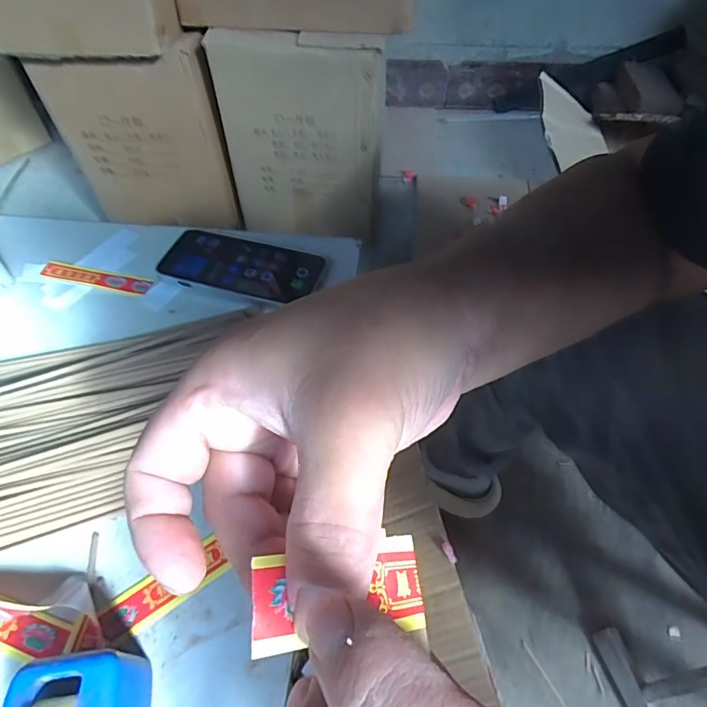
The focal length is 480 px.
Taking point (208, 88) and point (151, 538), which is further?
point (208, 88)

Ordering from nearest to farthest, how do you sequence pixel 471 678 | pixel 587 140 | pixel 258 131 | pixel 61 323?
pixel 471 678
pixel 61 323
pixel 587 140
pixel 258 131

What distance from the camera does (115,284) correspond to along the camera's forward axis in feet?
1.566

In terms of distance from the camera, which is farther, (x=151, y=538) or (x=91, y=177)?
(x=91, y=177)

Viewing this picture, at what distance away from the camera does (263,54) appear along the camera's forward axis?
85.4 cm

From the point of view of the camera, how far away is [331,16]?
93.4cm

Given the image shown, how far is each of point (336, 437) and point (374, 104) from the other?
928 millimetres

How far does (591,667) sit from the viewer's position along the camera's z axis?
0.643 m

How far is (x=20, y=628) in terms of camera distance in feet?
0.957

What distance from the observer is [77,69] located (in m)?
0.874

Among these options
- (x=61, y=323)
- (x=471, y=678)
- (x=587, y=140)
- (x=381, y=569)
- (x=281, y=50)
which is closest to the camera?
(x=381, y=569)

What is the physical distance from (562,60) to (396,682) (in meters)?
1.651

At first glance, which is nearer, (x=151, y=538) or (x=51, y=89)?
(x=151, y=538)

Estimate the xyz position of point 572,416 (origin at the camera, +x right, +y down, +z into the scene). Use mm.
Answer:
(178, 51, 392)

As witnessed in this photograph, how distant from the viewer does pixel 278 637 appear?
13.3 cm

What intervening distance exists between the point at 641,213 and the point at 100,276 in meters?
0.465

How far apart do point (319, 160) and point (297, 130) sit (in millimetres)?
74

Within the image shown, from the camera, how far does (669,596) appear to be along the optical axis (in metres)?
0.691

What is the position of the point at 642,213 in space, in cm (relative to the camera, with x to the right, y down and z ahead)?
(16.0, -7.7, 26.7)

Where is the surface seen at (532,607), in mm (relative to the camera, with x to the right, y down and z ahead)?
(252, 357, 678)

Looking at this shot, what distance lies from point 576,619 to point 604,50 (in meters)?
1.437

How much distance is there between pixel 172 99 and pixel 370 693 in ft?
3.448

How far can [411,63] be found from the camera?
1.451m
